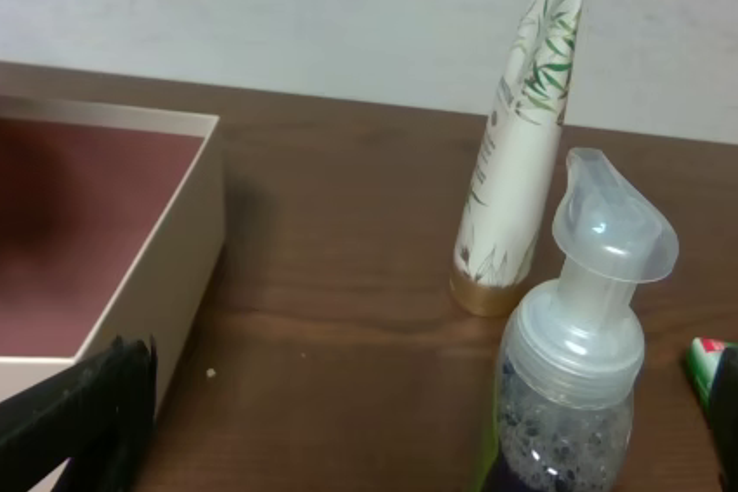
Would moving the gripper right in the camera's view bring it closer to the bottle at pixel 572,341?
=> yes
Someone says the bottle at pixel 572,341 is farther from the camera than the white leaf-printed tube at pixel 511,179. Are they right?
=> no
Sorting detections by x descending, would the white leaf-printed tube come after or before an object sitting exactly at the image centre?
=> before
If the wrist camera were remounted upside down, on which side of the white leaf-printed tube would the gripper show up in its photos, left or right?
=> right
